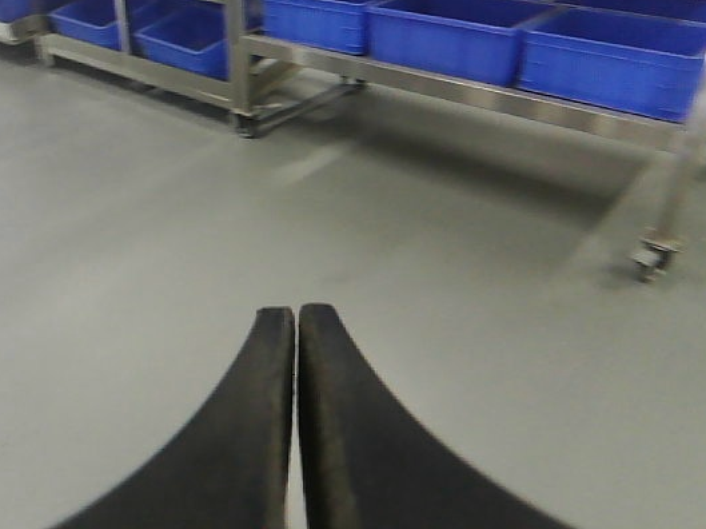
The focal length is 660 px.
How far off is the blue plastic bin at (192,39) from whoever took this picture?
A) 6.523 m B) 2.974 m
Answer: B
